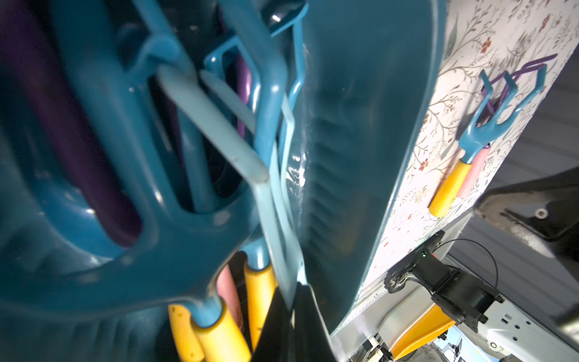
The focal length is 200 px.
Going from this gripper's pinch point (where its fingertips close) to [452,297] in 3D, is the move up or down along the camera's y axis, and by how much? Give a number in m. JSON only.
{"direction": "down", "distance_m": 0.167}

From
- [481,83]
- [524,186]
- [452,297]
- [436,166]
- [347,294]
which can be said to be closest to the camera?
[524,186]

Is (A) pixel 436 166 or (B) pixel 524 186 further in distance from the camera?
(A) pixel 436 166

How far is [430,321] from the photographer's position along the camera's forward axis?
0.627 meters

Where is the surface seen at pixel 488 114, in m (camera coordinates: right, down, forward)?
(0.253, -0.079, 0.256)

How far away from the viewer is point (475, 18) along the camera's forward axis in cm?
17.3

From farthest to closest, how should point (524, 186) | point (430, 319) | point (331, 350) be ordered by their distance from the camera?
point (430, 319), point (524, 186), point (331, 350)

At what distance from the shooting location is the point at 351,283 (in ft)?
0.517

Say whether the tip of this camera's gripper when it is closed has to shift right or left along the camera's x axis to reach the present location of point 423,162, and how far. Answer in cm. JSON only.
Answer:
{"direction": "right", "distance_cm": 17.2}

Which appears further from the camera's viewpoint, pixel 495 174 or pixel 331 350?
pixel 495 174

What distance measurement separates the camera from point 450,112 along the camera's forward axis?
230 millimetres

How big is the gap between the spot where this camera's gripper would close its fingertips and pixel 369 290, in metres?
0.414

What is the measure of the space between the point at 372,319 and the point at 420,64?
0.735 metres

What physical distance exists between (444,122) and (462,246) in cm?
66.5

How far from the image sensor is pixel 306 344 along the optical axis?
0.062 metres

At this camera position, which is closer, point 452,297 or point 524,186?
point 524,186

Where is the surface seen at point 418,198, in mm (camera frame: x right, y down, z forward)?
(197, 24, 309)

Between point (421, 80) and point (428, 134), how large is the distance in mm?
198

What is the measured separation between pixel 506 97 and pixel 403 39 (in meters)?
0.281

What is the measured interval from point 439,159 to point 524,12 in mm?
155

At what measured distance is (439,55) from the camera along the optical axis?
6.2cm

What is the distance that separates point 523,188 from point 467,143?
18.0cm

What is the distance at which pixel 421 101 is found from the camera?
0.071m

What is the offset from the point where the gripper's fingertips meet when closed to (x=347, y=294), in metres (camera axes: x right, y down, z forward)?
(0.048, 0.037, 0.072)

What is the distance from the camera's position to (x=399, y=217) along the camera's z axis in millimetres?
308

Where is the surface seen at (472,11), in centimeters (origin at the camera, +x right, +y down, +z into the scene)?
(15.1, -13.1, 16.7)

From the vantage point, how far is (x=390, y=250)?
364mm
